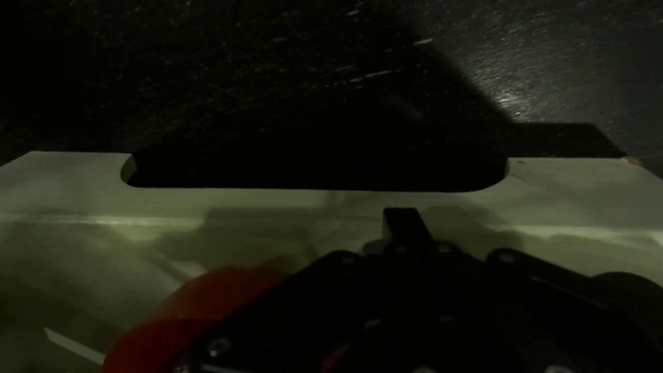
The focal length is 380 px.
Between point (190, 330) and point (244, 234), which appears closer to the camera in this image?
point (190, 330)

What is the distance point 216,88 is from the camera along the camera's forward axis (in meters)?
0.25

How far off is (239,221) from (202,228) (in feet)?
0.06

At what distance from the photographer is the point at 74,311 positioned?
0.740 ft

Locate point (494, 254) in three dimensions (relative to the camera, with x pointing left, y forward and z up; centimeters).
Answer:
(-5.2, 12.4, -2.1)

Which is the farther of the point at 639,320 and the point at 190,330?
the point at 190,330

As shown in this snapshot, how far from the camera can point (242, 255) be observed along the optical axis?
0.647 feet

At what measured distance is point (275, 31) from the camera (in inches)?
8.95

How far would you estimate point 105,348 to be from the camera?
239mm

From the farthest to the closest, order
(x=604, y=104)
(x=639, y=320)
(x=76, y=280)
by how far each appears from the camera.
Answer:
1. (x=604, y=104)
2. (x=76, y=280)
3. (x=639, y=320)

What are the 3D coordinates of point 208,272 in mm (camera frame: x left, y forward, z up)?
(67, 204, -45)

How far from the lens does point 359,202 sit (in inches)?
8.05

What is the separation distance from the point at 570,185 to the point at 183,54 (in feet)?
0.81

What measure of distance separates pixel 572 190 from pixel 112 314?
0.28 meters

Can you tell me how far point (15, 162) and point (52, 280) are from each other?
0.10 m

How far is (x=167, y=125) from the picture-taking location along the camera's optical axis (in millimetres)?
260

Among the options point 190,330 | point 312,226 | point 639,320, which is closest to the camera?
point 639,320

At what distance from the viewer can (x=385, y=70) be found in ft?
0.77

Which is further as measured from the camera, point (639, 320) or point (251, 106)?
point (251, 106)

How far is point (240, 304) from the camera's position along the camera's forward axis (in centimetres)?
16.6

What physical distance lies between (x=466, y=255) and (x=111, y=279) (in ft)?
0.63

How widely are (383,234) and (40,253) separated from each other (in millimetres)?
185

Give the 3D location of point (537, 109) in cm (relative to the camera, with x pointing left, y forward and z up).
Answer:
(-12.8, 24.0, 5.0)
